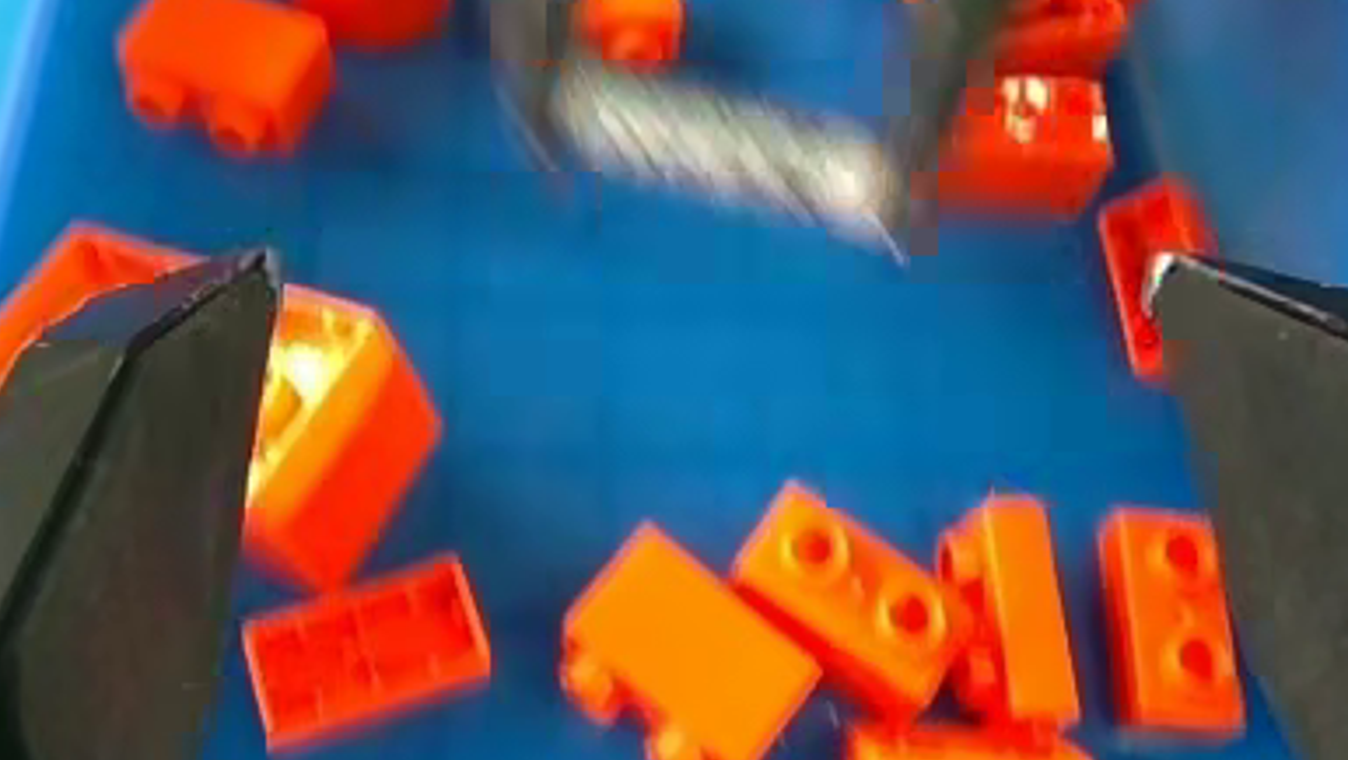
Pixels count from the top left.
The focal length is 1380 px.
How wide is the orange brick seen at (877,621), so I know how far to open the claw? (Unit: cm) 1.7
Estimate the physical length of the orange brick seen at (877,621) from the picture. (Unit: cm) 3.0
What's farther from the viewpoint: the blue bin or the orange brick seen at (877,621)? blue bin
Find the distance between the orange brick seen at (877,621) and the blue bin seen at (628,351). (Unit: cm) 5.8
